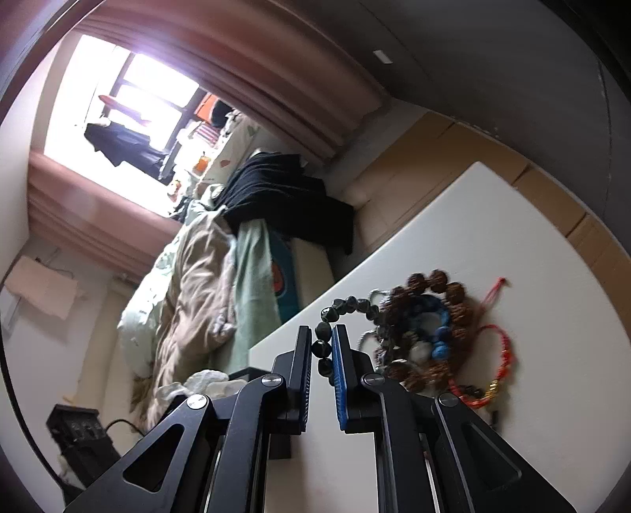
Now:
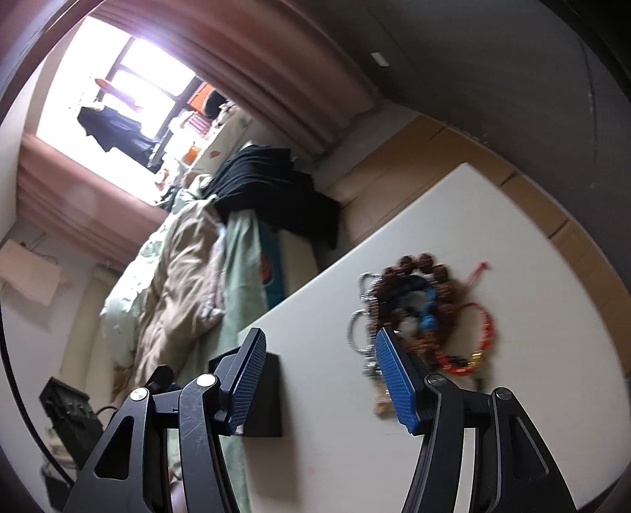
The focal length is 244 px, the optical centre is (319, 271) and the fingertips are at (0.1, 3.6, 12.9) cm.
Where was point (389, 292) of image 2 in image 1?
[398, 314]
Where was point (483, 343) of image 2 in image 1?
[502, 372]
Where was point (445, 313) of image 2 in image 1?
[460, 338]
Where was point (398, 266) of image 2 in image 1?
[407, 285]
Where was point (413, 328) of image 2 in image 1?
[424, 354]
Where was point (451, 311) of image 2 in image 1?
[466, 336]
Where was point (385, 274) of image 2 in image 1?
[393, 295]
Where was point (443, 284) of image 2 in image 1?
[456, 305]
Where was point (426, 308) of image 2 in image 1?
[439, 334]
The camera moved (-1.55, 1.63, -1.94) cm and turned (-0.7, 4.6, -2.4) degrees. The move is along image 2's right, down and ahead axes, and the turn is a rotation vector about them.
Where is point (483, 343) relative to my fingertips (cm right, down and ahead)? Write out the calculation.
In image 1: (502, 372)
Lens distortion: too large to triangulate
Depth ≈ 15.0 cm
Right of the camera ≈ 12.7 cm
Down from the camera ≈ 5.5 cm
Offset = (right, down, depth) − fingertips = (12.7, 5.5, 15.0) − (0.1, 3.6, 12.9) = (12.6, 1.9, 2.1) cm
Is that point where the fingertips would close? no
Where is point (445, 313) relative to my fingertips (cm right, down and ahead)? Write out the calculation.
In image 1: (460, 338)
Lens distortion: too large to triangulate
Depth ≈ 17.2 cm
Right of the camera ≈ 10.0 cm
Down from the camera ≈ 3.3 cm
Offset = (right, down, depth) − fingertips = (10.0, 3.3, 17.2) − (0.1, 3.6, 12.9) = (9.9, -0.3, 4.3) cm
Is that point where the fingertips would close? no
